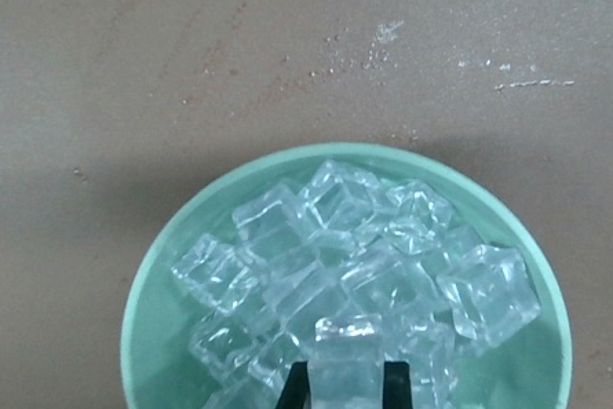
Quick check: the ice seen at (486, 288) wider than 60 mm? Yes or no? no
